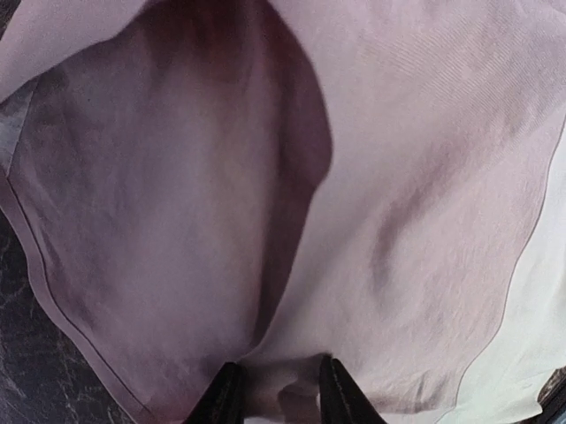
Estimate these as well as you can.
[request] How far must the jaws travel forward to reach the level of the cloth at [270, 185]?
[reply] 0.5 inches.
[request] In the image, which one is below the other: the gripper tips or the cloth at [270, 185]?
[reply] The gripper tips.
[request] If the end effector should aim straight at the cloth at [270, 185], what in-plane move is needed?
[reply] 0.2 inches left, then 2.4 inches up.
